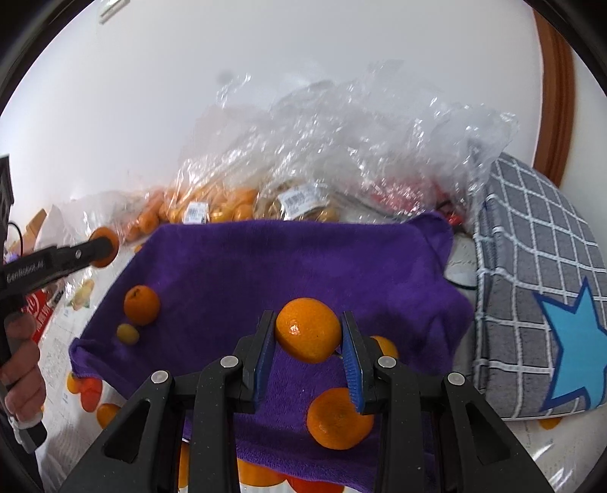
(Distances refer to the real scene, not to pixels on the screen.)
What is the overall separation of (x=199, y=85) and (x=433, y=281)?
423mm

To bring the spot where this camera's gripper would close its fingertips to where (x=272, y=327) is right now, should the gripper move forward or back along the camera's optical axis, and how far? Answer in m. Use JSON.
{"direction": "back", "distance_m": 0.027}

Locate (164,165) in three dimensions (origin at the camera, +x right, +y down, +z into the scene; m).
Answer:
(-0.281, -0.180, 0.370)

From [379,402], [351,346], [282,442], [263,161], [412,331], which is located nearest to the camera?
[379,402]

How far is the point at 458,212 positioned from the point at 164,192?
1.529 feet

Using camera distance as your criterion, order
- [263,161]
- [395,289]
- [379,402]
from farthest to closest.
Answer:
[263,161], [395,289], [379,402]

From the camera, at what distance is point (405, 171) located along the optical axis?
0.744 feet

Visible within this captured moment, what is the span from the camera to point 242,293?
21.9 cm

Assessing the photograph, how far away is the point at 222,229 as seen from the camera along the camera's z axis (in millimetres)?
257

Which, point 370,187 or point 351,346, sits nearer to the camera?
point 351,346

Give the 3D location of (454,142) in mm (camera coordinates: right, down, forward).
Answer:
(139, -109, 170)

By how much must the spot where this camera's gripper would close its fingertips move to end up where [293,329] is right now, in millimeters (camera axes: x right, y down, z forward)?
(-8, -4, -27)

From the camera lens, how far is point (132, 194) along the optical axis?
0.34m

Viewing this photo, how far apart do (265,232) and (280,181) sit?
79mm

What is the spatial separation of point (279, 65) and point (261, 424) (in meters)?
0.42

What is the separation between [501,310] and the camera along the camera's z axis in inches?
5.67

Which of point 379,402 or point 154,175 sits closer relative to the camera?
point 379,402

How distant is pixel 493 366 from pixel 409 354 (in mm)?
67

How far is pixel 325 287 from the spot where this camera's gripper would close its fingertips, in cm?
8.5

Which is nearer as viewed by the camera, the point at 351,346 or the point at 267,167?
the point at 351,346

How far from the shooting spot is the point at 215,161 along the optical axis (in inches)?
12.63

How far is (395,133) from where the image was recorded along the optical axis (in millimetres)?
210

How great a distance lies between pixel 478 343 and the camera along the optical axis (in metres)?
0.13

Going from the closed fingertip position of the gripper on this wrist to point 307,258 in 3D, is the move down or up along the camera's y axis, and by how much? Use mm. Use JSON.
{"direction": "up", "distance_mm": 36}

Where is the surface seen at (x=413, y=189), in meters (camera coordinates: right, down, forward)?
(0.116, -0.075, 0.230)

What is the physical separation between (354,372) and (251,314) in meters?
0.14

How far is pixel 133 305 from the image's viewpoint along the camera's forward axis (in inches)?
7.10
